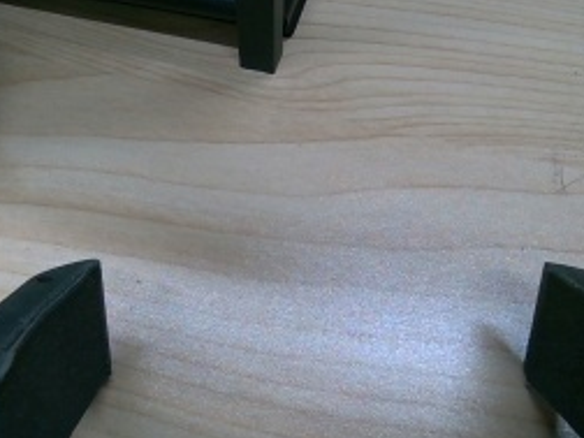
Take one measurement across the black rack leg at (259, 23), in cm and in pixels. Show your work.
True size ≈ 1.5 cm
Edges: (237, 23), (283, 23)
Size in the image = 283 − 237 = 46 px
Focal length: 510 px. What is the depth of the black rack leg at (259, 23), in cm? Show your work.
Distance from the camera = focal length × true size / size in the image = 510 × 1.5 / 46 = 16.6 cm
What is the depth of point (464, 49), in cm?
17.9
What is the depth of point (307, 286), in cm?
14.4
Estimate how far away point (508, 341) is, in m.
0.136
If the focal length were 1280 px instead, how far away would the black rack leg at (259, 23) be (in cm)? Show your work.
Distance from the camera = focal length × true size / size in the image = 1280 × 1.5 / 46 = 41.7 cm
